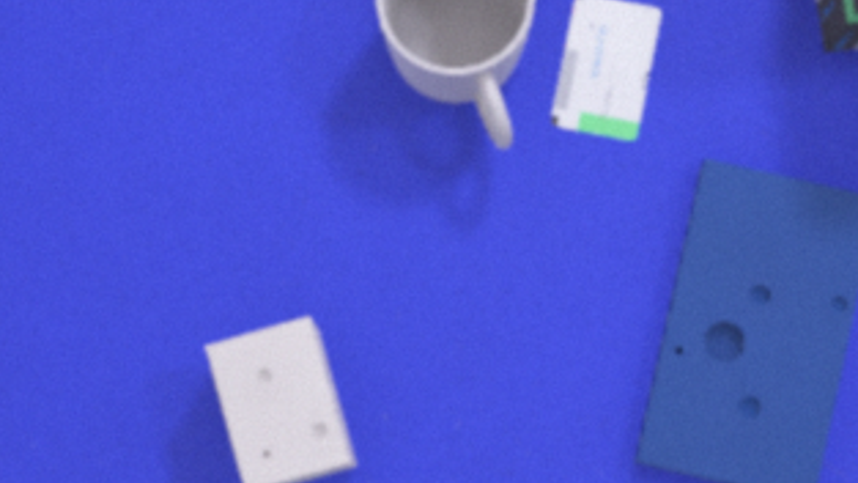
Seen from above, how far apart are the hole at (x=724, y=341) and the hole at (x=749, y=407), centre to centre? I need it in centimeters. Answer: 4 cm
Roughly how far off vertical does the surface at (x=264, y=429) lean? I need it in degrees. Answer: 90 degrees
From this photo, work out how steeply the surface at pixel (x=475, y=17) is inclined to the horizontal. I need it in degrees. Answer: 0 degrees
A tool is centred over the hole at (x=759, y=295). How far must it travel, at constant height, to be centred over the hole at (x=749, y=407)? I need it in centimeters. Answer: 7 cm
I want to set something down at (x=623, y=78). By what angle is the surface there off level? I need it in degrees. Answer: 0 degrees
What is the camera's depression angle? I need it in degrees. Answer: 80 degrees
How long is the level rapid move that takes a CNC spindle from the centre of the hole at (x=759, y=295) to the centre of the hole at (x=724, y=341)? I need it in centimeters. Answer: 4 cm
